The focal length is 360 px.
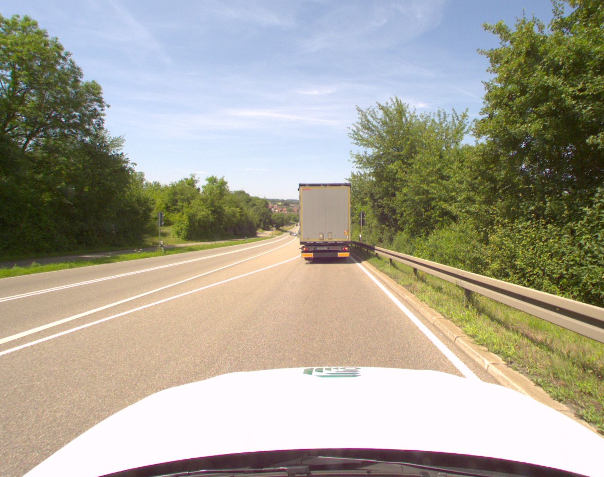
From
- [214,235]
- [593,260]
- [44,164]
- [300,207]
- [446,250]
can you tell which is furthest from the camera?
[214,235]

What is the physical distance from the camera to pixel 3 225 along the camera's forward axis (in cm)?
2545

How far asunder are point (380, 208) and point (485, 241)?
69.1ft

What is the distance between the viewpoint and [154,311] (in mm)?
7370

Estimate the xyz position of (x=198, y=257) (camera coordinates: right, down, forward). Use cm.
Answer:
(-673, 124, 2412)

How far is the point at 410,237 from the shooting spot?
2148 centimetres

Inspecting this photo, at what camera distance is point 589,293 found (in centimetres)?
616

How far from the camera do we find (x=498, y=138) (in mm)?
8383

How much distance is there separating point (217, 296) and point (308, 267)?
25.3 ft

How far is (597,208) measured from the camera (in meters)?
6.18

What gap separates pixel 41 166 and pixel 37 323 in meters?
31.8

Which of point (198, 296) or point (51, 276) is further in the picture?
point (51, 276)

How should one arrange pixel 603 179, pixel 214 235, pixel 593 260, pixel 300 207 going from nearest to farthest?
pixel 593 260
pixel 603 179
pixel 300 207
pixel 214 235

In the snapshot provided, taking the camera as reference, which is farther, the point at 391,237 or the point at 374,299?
the point at 391,237

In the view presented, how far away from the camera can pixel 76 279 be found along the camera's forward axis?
1314 centimetres

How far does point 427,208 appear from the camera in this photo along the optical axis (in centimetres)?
1963

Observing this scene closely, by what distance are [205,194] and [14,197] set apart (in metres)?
44.5

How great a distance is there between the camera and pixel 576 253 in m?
6.48

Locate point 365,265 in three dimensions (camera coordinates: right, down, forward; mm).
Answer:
(2985, 1214, 16081)

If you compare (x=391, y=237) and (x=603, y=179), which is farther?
(x=391, y=237)

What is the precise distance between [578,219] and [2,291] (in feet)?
47.7

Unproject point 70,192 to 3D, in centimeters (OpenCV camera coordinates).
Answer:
(-2045, -409, 3324)

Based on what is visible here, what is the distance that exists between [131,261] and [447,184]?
1758 cm
